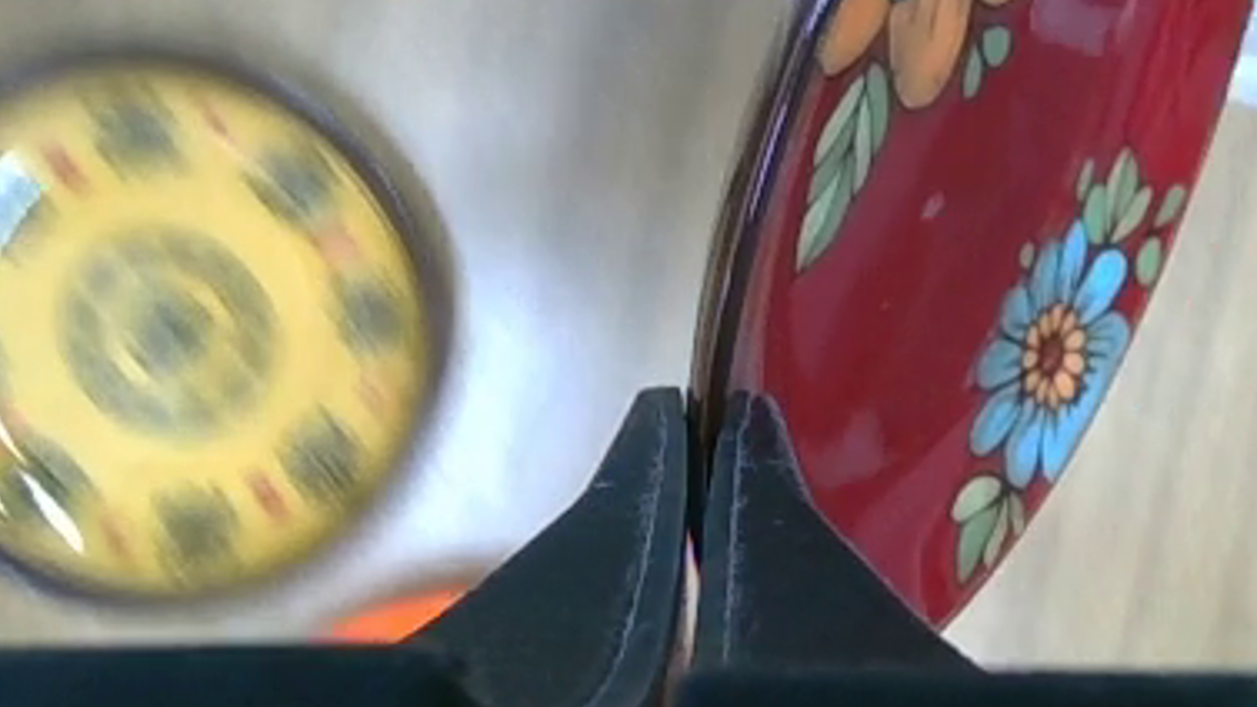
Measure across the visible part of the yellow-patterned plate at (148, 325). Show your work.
Actual size ≈ 14.4 cm
Edge pixels: (151, 55), (151, 595)
Size in pixels = 595 - 55 = 540 px
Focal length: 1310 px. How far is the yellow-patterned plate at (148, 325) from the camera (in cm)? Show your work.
Distance = focal length × actual size / size in pixels = 1310 × 14.4 / 540 = 34.9 cm
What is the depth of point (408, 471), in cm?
36.4
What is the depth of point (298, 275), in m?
0.350
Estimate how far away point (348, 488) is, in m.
0.354
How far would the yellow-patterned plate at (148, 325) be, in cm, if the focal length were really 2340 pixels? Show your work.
Distance = focal length × actual size / size in pixels = 2340 × 14.4 / 540 = 62.4 cm
